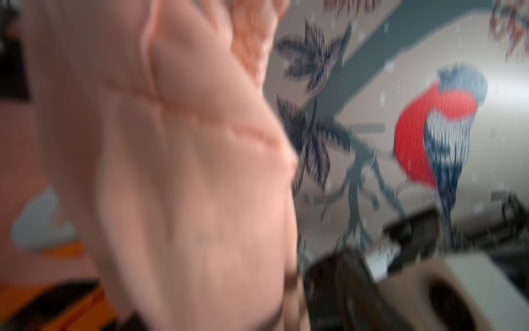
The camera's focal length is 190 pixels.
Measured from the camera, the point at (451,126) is 47 cm away.
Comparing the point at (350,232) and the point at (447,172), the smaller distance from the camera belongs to the point at (447,172).
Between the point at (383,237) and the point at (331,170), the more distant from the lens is the point at (331,170).
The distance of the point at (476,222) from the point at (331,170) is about 41 cm.
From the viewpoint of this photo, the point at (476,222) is 52 cm away.
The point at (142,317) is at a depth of 6 cm.
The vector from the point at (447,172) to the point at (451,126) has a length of 12 cm.
